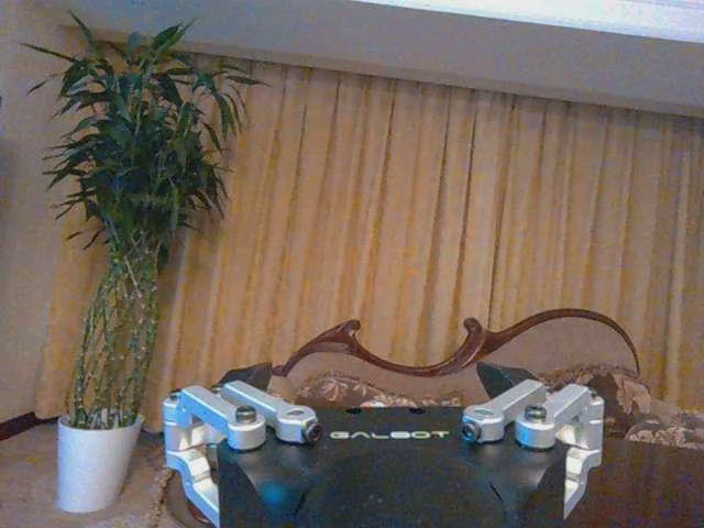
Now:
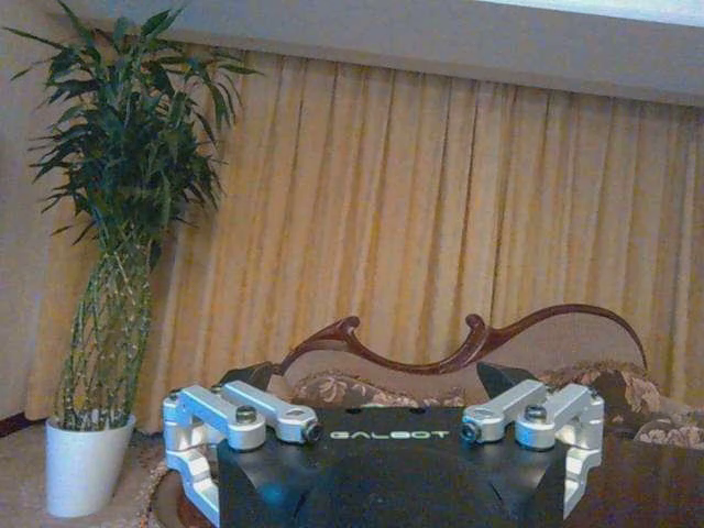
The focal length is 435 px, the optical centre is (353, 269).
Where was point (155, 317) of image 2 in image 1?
[163, 320]
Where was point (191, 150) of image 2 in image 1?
[199, 158]
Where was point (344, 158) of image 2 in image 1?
[346, 166]
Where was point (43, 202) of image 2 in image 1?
[57, 209]
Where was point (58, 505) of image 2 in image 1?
[68, 501]
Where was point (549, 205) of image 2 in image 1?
[546, 211]
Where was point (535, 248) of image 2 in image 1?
[532, 253]
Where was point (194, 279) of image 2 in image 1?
[199, 283]
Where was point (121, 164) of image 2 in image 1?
[131, 172]
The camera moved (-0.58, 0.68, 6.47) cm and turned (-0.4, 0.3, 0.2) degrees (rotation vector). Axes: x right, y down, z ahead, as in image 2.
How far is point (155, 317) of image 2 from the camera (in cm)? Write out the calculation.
Same point in image 1: (163, 320)
Lens distortion: small
With the camera's turn undone = (163, 320) rotated by (0.4, -0.3, -0.2) degrees = (161, 318)
Disparity in x = 161 - 155 = 6 px, too small to triangulate
Depth ~ 246.8 cm
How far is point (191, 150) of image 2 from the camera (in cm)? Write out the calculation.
Same point in image 1: (199, 158)
Lens distortion: small
With the camera's turn undone = (199, 158) rotated by (0.4, -0.3, -0.2) degrees = (196, 155)
Disparity in x = 196 - 191 = 5 px, too small to triangulate
Depth ~ 188.8 cm
